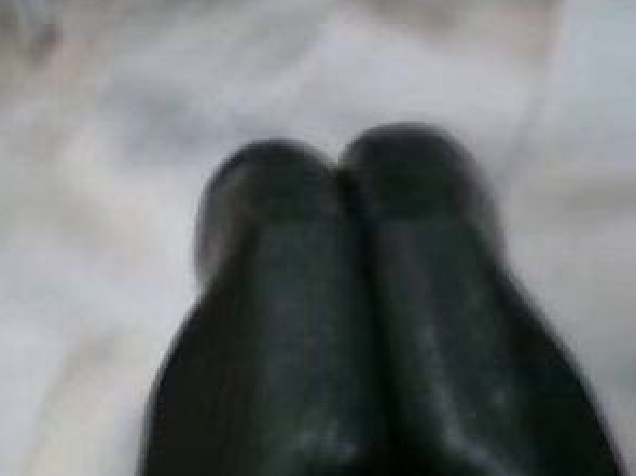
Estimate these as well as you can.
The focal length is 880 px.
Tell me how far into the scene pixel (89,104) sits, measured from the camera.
approx. 1.086 meters

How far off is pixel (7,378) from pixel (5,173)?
approx. 0.268 meters

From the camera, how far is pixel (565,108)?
approx. 1.050 meters

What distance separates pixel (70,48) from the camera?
approx. 1.157 meters

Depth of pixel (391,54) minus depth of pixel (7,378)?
approx. 0.249 meters

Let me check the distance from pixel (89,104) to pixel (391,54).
approx. 0.394 meters

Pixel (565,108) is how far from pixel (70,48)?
approx. 0.656 meters

